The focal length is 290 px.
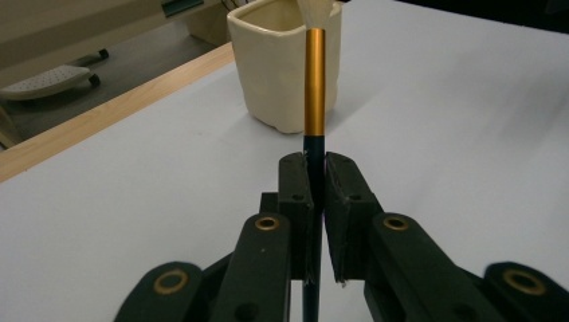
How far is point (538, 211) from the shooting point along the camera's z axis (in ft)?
0.716

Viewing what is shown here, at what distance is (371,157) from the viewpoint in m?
0.271

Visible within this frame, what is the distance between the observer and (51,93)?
1481 millimetres

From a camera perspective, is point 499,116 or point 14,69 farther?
point 14,69

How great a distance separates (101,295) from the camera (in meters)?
0.204

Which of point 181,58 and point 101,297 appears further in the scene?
point 181,58

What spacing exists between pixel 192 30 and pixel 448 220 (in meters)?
2.101

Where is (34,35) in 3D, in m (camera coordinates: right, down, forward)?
(-0.905, -0.454, 1.045)

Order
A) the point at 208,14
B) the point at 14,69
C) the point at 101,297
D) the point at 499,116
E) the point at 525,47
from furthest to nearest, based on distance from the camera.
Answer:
the point at 208,14
the point at 14,69
the point at 525,47
the point at 499,116
the point at 101,297

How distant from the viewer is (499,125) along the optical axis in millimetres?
284

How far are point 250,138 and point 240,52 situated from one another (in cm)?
8.6

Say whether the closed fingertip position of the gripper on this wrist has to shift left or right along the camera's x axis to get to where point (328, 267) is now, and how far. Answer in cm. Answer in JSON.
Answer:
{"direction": "right", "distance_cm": 2.1}

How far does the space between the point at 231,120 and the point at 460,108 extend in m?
0.248

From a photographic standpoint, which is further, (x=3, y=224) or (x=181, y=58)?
(x=181, y=58)

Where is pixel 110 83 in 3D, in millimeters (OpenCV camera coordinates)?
(-987, -438, 1637)

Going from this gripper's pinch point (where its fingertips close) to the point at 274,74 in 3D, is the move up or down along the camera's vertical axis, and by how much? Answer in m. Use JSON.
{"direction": "up", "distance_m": 0.081}

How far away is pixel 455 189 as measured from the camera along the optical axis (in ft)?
0.782

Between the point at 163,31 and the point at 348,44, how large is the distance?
206.0 cm

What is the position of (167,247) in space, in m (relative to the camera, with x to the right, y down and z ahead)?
(-0.092, 0.067, 0.227)

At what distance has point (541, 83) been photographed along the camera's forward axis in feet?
1.056

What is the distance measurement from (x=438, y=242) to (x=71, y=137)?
42.1cm

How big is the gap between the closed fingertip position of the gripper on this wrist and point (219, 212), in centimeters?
15.0

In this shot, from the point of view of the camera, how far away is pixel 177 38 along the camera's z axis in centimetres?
198.8

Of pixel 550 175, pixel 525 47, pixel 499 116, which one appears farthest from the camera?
pixel 525 47

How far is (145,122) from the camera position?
1.115 ft

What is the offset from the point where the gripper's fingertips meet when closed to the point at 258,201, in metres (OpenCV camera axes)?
(-0.032, 0.027, 0.134)

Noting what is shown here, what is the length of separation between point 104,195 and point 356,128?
9.95 inches
